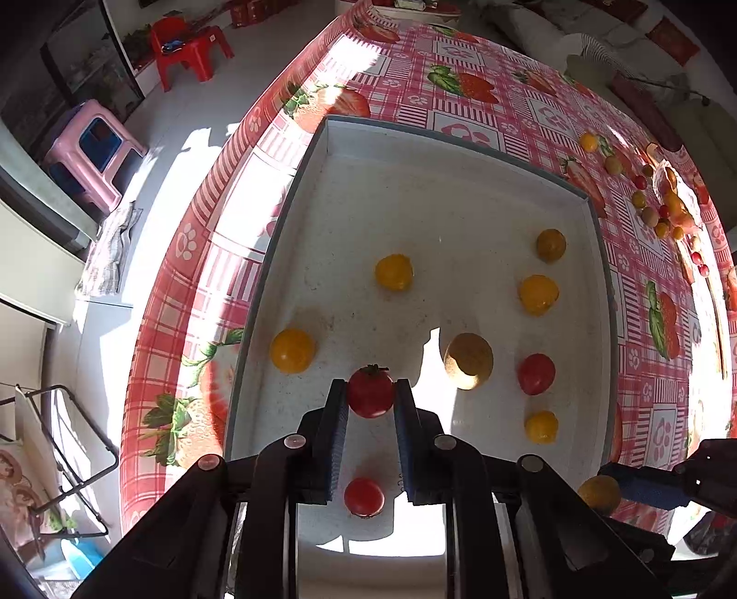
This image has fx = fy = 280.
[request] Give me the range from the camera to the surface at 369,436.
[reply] 13.6 cm
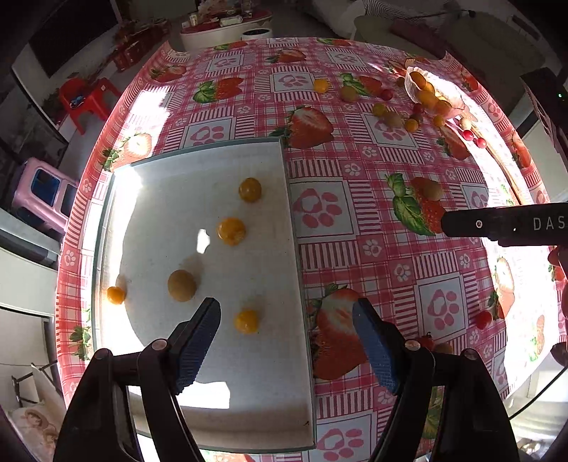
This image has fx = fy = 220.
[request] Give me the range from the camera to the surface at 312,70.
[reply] 30.6 cm
